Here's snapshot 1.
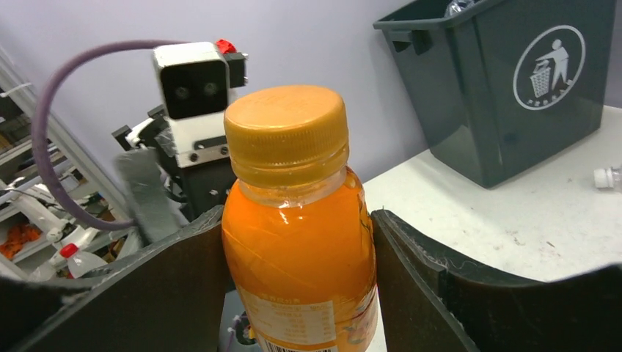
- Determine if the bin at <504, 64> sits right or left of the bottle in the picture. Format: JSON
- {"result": "right"}
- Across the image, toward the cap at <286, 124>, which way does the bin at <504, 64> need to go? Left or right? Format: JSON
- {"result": "left"}
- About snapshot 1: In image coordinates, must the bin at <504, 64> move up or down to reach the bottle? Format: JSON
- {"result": "down"}
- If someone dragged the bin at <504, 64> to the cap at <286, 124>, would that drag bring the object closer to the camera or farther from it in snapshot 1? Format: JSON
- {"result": "closer"}
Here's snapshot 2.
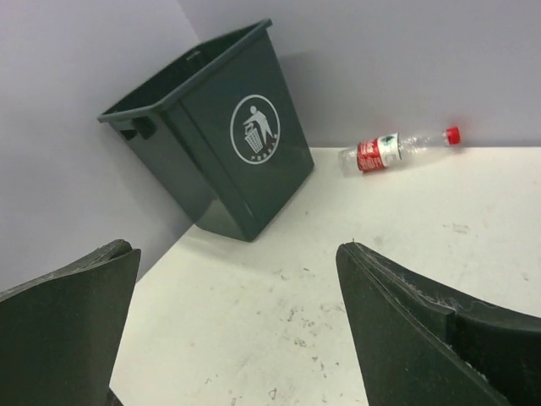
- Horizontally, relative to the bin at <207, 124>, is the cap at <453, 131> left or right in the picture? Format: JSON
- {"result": "right"}
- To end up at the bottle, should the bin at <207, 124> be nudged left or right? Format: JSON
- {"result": "right"}
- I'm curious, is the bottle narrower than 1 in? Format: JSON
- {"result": false}
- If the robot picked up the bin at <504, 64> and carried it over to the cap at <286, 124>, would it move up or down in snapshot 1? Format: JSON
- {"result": "down"}
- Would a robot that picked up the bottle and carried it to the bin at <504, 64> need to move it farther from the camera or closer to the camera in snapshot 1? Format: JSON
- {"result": "farther"}
